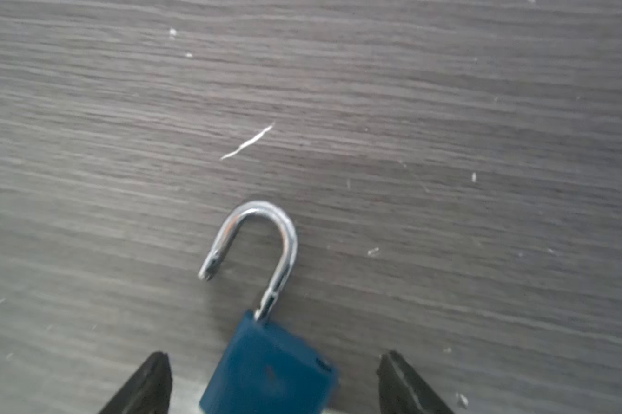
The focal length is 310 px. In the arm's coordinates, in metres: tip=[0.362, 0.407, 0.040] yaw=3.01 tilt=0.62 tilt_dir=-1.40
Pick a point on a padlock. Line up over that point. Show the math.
Padlock: pixel (273, 384)
Where the gripper would land: (278, 356)
Offset right in the picture ≈ -0.002 m
Offset up in the picture ≈ -0.008 m
Picture right, in the arm's axes = (cos(yaw), sin(yaw)) = (cos(3.01), sin(3.01)) = (-0.991, 0.131)
Picture up, in the arm's axes = (-sin(yaw), cos(yaw)) = (-0.131, -0.991)
Move = offset right · picture right + offset up · picture up = -0.002 · (-0.991, 0.131) + (-0.008) · (-0.131, -0.991) = (0.003, 0.008) m
Target = tip + move = (0.362, 0.407) + (0.003, 0.008) = (0.365, 0.415) m
Distance to move = √(0.003² + 0.008²) = 0.009 m
Lined up before moving (within 0.02 m)? 0.009 < 0.02, so yes
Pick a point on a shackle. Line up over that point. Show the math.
Shackle: pixel (257, 208)
Where the gripper would land: (278, 356)
Offset right in the picture ≈ -0.010 m
Offset up in the picture ≈ 0.046 m
Picture right, in the arm's axes = (cos(yaw), sin(yaw)) = (cos(3.01), sin(3.01)) = (-0.991, 0.131)
Picture up, in the arm's axes = (-sin(yaw), cos(yaw)) = (-0.131, -0.991)
Move = offset right · picture right + offset up · picture up = -0.010 · (-0.991, 0.131) + 0.046 · (-0.131, -0.991) = (0.004, -0.047) m
Target = tip + move = (0.362, 0.407) + (0.004, -0.047) = (0.366, 0.360) m
Distance to move = √(0.004² + (-0.047)²) = 0.047 m
Lined up before moving (within 0.02 m)? 0.047 ≥ 0.02, so no
